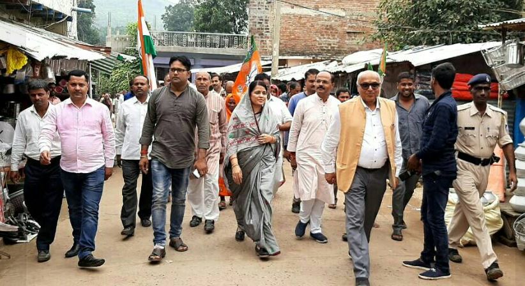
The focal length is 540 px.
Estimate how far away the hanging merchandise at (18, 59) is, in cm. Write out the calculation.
Opposite edges: (11, 46), (11, 74)
True size ≈ 37.4 cm
Size in pixels = 74 - 46 = 28 px
Depth = focal length × true size / size in pixels = 540 × 37.4 / 28 = 721.3 cm
